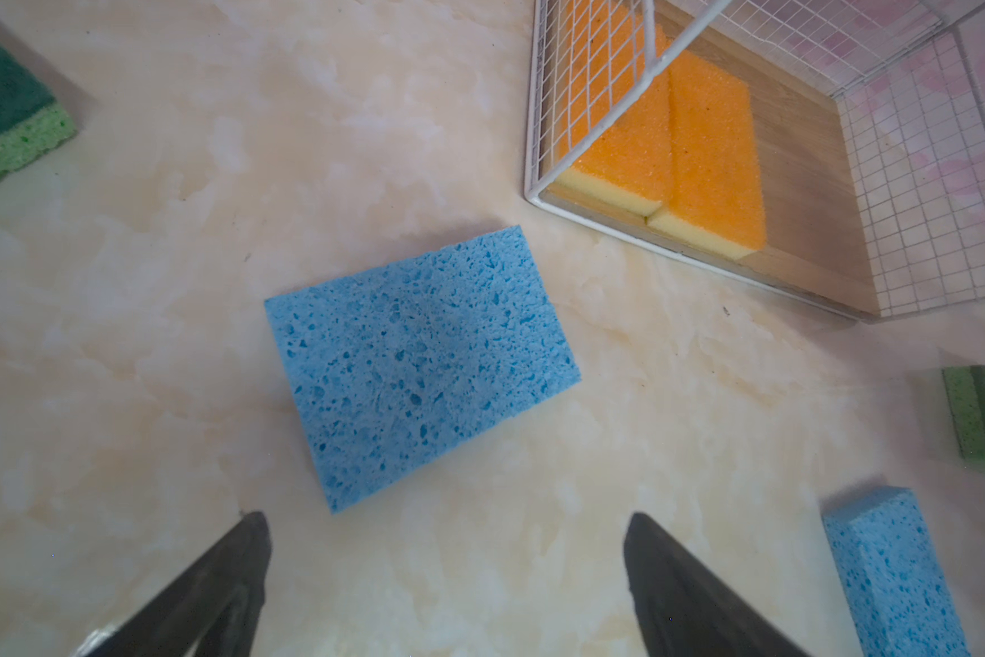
Prompt: Of the two sideways gaps around the green sponge at [8, 119], is the gap to the left border the larger one?
Response: no

Prompt: Sweeping your gaze up the frame from its lower edge, which would you notice first, the blue sponge at [422, 348] or the green sponge at [8, 119]?
Response: the blue sponge

Prompt: To set a cup at the far right of the pair in the image, next to which object should it go, the blue sponge at [422, 348] or the green sponge at [8, 119]?
Response: the blue sponge

Prompt: In a y-up frame laid over the photo, is the y component of the offset vector from the green sponge at [8, 119] toward the blue sponge at [422, 348] negative or positive?
Response: negative

